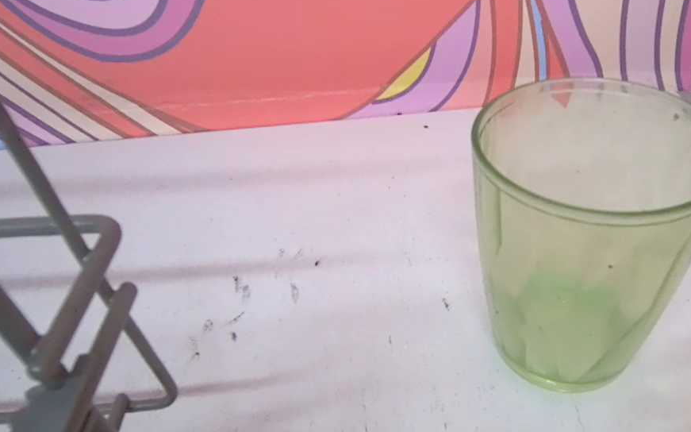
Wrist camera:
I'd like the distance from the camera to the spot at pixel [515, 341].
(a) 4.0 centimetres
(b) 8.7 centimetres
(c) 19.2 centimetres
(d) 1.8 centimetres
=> c
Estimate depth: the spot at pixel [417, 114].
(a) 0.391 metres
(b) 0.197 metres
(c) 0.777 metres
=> a
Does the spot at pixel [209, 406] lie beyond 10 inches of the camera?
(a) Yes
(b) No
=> b
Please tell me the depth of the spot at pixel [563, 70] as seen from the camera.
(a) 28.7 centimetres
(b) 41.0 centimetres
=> b
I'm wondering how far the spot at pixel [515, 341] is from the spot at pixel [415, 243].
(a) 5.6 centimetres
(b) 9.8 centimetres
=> b
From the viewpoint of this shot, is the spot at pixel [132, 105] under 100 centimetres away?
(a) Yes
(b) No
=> a
